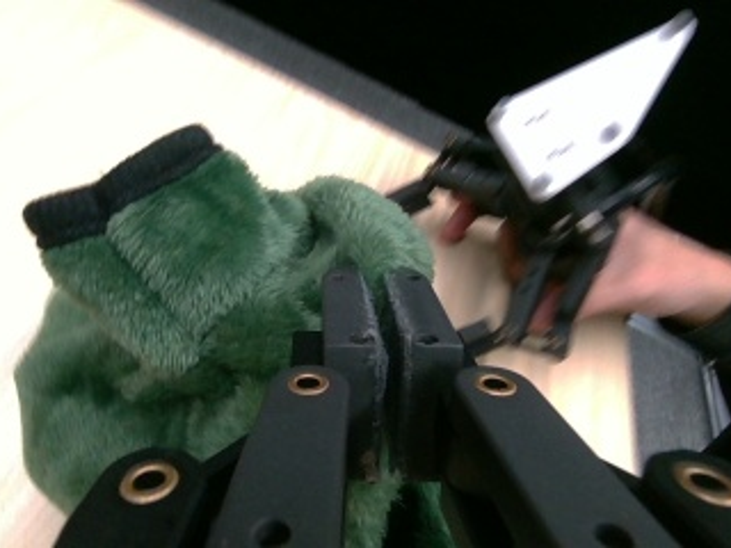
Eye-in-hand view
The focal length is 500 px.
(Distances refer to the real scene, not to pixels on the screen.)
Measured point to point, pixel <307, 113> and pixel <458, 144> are 0.127 metres apart.
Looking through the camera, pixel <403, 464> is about 0.086 metres away.
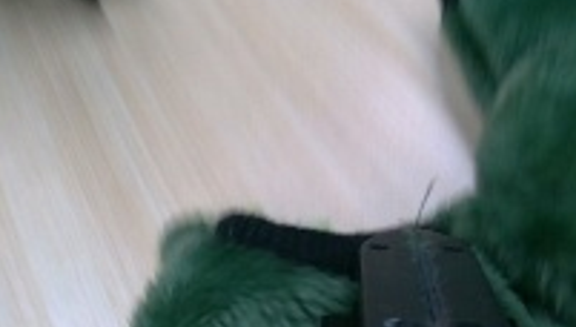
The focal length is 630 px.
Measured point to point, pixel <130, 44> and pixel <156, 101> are 0.028 metres apart.
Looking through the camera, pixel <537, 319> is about 0.081 metres away.
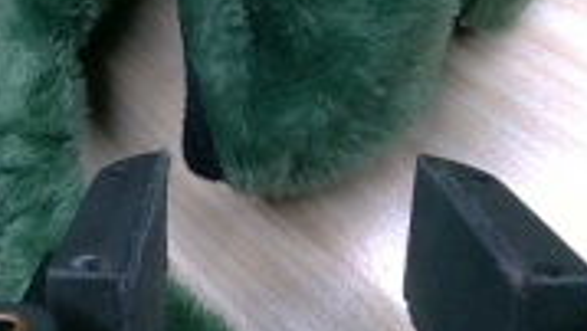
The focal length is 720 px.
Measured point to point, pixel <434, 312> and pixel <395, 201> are 0.048 metres apart.
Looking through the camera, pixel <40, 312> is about 0.064 metres away.
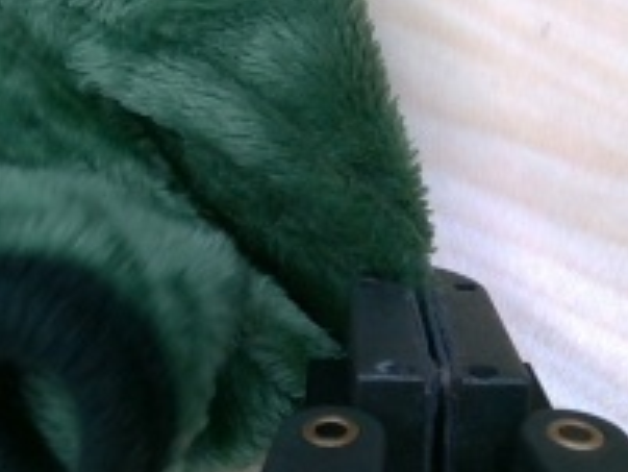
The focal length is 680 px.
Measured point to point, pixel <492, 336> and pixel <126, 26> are 0.063 metres apart.
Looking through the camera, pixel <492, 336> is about 0.081 metres away.
